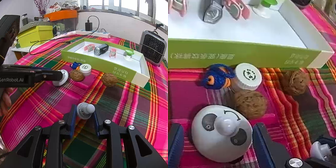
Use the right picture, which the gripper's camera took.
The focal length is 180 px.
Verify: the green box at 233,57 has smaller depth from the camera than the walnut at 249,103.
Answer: No.
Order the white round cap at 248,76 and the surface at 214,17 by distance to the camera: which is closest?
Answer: white round cap at 248,76
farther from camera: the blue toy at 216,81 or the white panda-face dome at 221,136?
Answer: blue toy
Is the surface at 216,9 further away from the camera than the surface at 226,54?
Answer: Yes.
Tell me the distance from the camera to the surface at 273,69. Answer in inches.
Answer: 8.5
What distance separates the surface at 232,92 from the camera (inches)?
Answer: 6.7
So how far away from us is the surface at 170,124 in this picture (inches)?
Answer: 5.0
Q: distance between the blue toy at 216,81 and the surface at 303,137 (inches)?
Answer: 4.0
